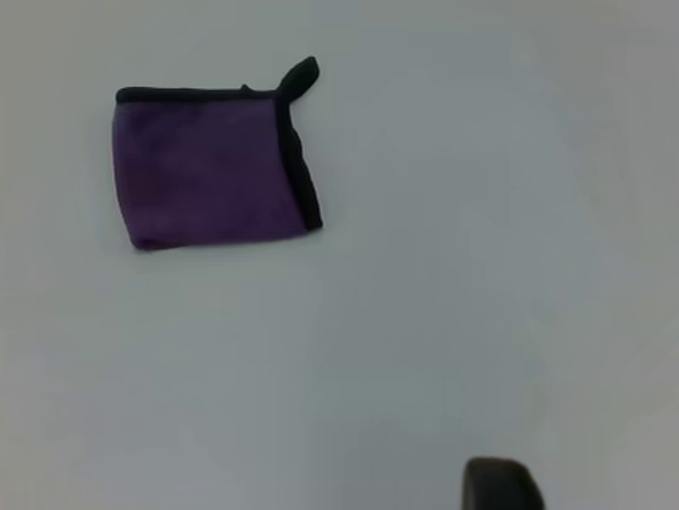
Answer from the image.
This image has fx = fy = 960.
> Next: the white table at x=466, y=65 or the spot at pixel x=191, y=398, which is closer to the camera?
The spot at pixel x=191, y=398.
> Check: the spot at pixel x=10, y=390 nearer than 0.3m to camera? True or false?
False.
> Find the distance between the spot at pixel x=633, y=340 and the camera.
0.534m.
> Would you say the spot at pixel x=27, y=176 lies more than 1.1m from where the camera is? True or false?
False.
> Find the depth of the spot at pixel x=444, y=354.
0.526m.
> The spot at pixel x=643, y=253 is how far from the camera?
0.564m.
